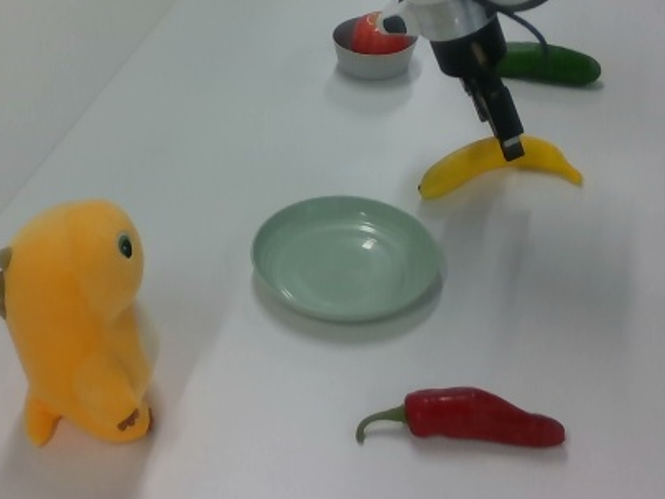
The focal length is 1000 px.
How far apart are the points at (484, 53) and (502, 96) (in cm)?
5.0
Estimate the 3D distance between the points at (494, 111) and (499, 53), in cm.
6.4
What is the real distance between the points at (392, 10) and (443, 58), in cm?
7.7
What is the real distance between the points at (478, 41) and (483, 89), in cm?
5.7
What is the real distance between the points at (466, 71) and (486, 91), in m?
0.03
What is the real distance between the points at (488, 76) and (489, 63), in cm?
1.5
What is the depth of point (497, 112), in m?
1.07
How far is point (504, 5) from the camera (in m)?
0.93
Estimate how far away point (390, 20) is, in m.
1.11
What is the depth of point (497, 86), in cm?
109.1
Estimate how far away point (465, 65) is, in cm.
108.2
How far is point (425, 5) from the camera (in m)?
1.04
